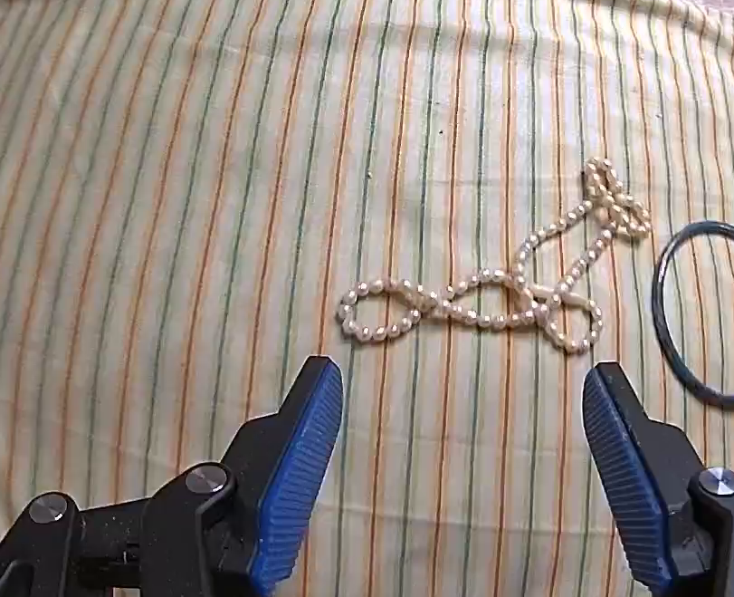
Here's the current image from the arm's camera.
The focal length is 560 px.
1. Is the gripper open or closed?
The gripper is open.
2. Can you tell how far the striped cloth at <95, 202> is from the camera in centimetres?
Approximately 16.2 centimetres.
3. Estimate the distance that separates the spot at <149, 239> and the spot at <205, 238>. Give it in centimetres.
Approximately 1.8 centimetres.
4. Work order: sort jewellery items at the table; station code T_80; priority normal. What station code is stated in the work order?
The station code stated in the work order is T_80.
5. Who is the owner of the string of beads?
The photo cannot show that.
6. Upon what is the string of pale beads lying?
The string of pale beads is lying on a striped cloth.
